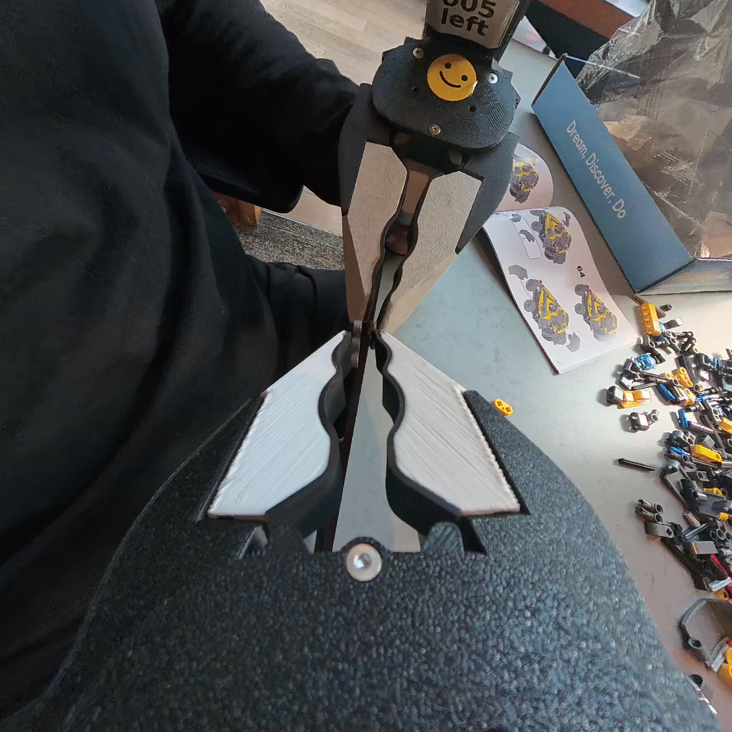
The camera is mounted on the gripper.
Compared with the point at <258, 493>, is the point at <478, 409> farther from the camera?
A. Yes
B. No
A
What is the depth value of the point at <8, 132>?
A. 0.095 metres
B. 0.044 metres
A
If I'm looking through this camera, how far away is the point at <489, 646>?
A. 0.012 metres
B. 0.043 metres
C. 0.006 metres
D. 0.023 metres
B
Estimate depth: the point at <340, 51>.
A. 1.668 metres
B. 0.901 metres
A
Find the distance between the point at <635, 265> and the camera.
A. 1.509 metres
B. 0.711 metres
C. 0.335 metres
C
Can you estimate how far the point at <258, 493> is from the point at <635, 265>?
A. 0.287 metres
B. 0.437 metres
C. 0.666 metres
B
